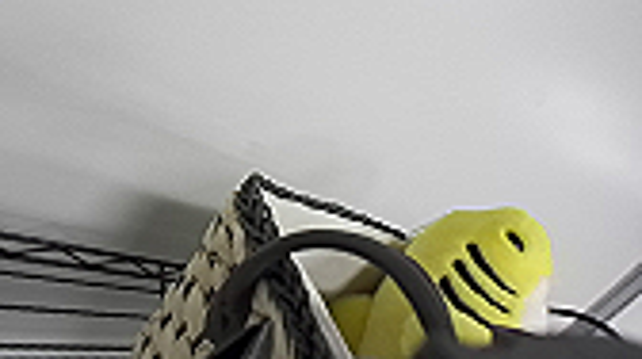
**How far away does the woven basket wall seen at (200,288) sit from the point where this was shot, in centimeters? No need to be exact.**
That's 21 cm.

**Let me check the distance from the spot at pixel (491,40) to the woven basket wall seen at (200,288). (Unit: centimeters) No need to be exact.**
That's roughly 45 cm.

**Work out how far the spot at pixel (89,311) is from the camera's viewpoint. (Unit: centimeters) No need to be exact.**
That's 43 cm.

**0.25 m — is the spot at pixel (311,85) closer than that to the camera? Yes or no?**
no

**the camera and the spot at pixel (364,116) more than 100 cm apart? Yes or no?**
no

